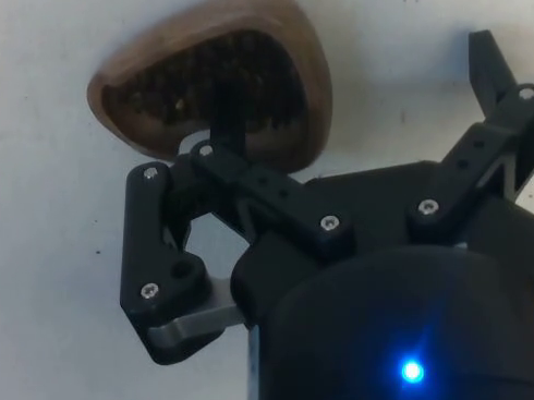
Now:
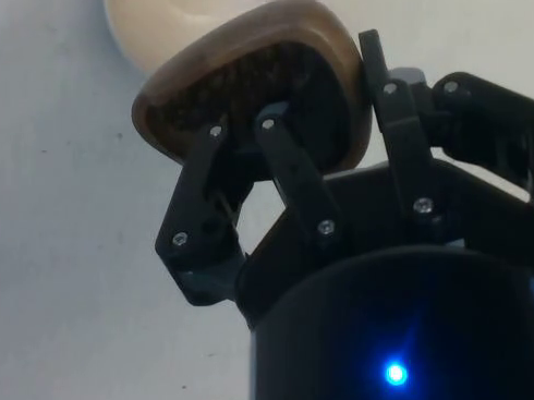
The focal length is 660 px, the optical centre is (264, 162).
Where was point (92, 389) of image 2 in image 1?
out of view
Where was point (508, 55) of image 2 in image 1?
out of view
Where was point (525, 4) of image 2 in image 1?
out of view
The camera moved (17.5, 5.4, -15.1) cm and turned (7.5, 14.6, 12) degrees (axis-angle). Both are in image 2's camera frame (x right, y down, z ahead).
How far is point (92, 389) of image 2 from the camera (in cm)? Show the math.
Match in image 1: out of view, so can't triangulate
Depth by eye ≈ 57.8 cm
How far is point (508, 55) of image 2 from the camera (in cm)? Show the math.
Match in image 1: out of view, so can't triangulate
Depth by eye ≈ 48.3 cm
